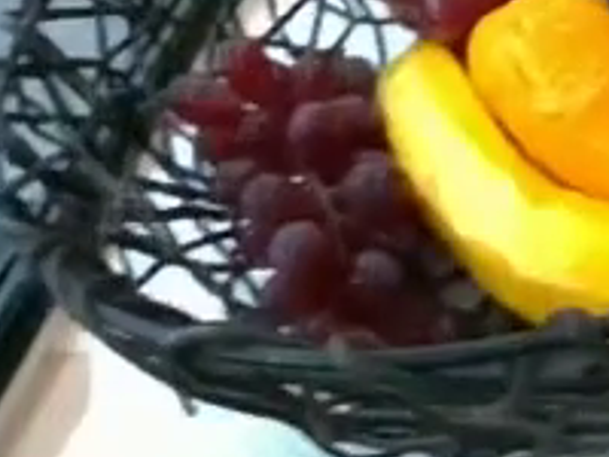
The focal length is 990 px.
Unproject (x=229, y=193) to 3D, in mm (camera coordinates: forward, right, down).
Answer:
(304, -21, -10)

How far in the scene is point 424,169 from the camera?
27.6cm

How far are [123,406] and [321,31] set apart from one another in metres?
0.191

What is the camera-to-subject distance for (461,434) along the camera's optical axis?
20.2 centimetres

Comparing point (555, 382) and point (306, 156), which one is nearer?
point (555, 382)

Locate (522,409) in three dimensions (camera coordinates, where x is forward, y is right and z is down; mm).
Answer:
(189, 43, 36)

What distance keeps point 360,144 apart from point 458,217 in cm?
4.9

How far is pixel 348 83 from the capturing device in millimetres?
313

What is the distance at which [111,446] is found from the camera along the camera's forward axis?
32.8cm

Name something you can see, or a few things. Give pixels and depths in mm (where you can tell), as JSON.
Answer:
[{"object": "banana", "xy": [552, 230], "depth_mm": 238}, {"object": "basket", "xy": [95, 105]}, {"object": "orange carrot", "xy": [607, 92], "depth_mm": 249}]

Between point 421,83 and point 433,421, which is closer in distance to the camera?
point 433,421

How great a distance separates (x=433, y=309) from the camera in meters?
0.269

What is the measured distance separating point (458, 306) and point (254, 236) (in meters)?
0.066

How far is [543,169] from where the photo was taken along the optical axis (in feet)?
0.845

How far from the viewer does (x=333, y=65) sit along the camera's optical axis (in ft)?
1.039

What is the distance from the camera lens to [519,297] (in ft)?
0.803

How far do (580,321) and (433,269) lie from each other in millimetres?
97
